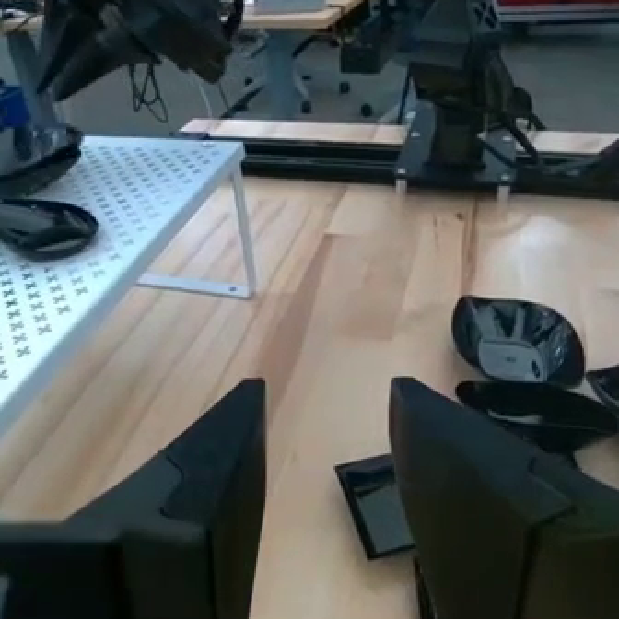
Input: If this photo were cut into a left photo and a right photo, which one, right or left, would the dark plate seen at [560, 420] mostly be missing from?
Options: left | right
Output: left
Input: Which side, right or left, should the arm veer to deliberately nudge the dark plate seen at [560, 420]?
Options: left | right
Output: right
